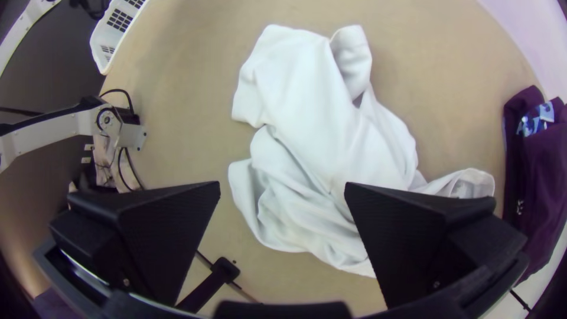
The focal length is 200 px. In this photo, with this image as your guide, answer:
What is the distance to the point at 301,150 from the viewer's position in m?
0.209

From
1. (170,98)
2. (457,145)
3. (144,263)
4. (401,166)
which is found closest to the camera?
(144,263)

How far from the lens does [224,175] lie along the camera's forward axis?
0.304 m

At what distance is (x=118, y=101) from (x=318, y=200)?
1.697 ft

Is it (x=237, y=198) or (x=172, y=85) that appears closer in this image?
(x=237, y=198)

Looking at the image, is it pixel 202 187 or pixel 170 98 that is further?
pixel 170 98

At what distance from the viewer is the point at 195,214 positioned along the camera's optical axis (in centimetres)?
7.7

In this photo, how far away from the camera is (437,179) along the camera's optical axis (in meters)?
0.229

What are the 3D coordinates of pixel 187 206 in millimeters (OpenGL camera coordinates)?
(-39, -29, -71)

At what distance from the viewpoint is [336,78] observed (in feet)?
0.656

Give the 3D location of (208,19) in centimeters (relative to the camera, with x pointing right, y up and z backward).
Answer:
(-14.5, 22.5, -32.7)

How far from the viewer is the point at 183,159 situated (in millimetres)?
324

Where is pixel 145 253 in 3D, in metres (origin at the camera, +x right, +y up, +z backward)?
(-0.044, -0.037, -0.045)

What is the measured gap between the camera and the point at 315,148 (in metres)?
0.203

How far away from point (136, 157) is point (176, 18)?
32.1 centimetres

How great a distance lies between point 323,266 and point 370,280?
3.41 inches

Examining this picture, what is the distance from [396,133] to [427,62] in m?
0.144

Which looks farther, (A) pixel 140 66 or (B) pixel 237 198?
(A) pixel 140 66

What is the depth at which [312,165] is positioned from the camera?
0.204 m

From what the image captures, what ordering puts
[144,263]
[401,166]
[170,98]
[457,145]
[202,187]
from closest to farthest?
[144,263]
[202,187]
[401,166]
[457,145]
[170,98]

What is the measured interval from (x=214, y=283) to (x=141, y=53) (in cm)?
51.3

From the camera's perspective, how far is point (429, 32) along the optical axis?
23.7 cm

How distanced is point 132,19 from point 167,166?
452 mm
